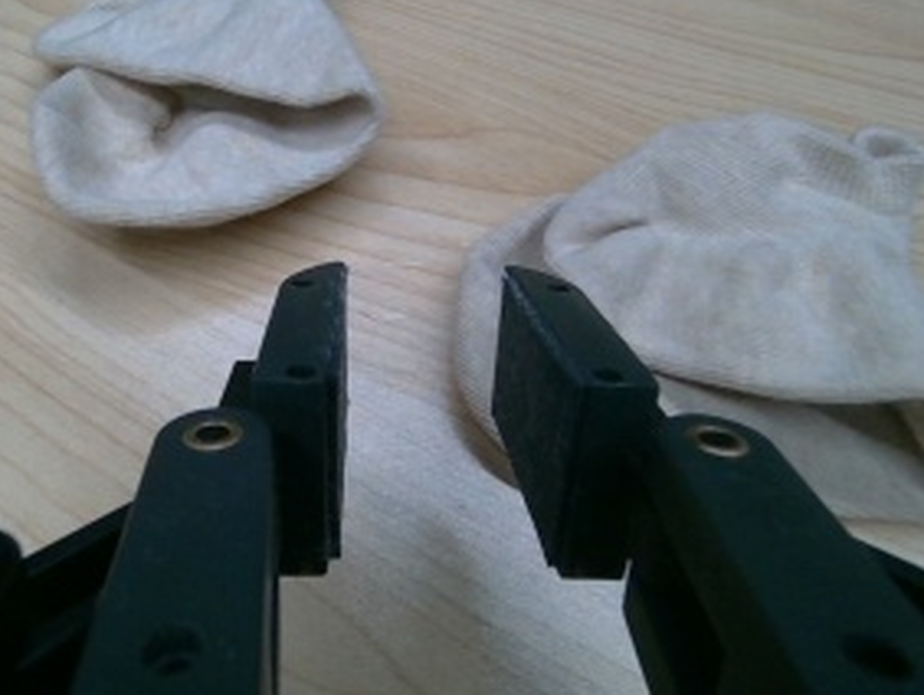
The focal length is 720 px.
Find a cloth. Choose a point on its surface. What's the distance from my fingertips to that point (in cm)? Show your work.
Where the fingertips would meet: at (422, 342), depth ≈ 11.2 cm
Cloth: at (211, 113), depth ≈ 17.2 cm
Forward = object depth − fingertip depth = 17.2 − 11.2 = 6.0 cm
Right of the fingertips ≈ -4.6 cm
Down from the fingertips ≈ -5.2 cm
Distance = √(forward² + right² + down²) = √(6.0² + (-4.6)² + (-5.2)²) = 9.2 cm
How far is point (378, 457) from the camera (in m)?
0.134
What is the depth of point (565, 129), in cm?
19.1
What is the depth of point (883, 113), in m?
0.197
